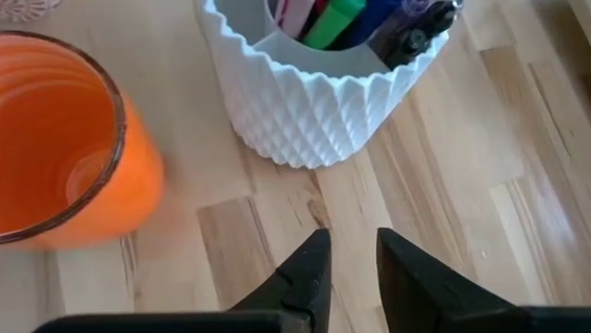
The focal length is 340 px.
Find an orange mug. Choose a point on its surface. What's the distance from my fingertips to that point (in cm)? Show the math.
Where the fingertips would meet: pixel (358, 242), depth ≈ 10.9 cm
Orange mug: pixel (48, 142), depth ≈ 19.3 cm
Forward = object depth - fingertip depth = 19.3 - 10.9 = 8.4 cm
Right of the fingertips ≈ -17.0 cm
Down from the fingertips ≈ -4.3 cm
Total distance = sqrt(forward^2 + right^2 + down^2) = sqrt(8.4^2 + (-17.0)^2 + (-4.3)^2) = 19.4 cm
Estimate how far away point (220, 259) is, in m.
0.229
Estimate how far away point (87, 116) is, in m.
0.192
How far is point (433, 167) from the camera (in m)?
0.270
